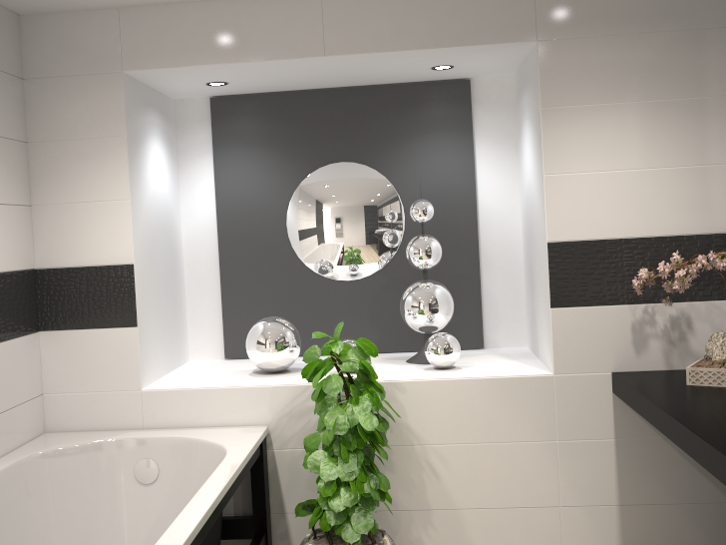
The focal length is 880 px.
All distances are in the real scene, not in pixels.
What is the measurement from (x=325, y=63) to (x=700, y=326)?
6.39 feet

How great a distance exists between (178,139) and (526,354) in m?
2.12

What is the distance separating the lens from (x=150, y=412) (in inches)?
153

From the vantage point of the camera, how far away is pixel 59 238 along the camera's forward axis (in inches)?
152

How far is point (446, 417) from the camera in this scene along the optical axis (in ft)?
12.5

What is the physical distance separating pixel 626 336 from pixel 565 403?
38cm

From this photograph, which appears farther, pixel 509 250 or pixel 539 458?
pixel 509 250

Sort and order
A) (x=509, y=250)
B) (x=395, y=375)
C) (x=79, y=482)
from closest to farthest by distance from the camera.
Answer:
(x=79, y=482)
(x=395, y=375)
(x=509, y=250)

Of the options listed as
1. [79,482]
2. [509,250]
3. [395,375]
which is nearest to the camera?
[79,482]

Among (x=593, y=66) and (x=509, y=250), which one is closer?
(x=593, y=66)

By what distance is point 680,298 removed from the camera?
372cm

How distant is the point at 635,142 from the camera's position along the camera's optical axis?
3700 mm

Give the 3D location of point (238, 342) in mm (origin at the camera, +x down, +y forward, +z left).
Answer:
(372, 4669, 658)

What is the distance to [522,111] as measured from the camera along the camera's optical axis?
14.1 ft

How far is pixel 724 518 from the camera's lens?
3762mm

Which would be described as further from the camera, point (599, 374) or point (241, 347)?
point (241, 347)

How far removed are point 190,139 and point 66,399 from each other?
154cm

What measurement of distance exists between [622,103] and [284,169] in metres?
1.75

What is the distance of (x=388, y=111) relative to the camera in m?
4.56

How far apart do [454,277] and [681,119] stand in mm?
1400

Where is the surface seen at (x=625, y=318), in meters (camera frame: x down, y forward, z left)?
(0.19, 3.74, -1.09)

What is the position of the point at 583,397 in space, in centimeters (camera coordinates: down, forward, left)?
(52, 377, -93)

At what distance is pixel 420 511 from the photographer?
383 centimetres
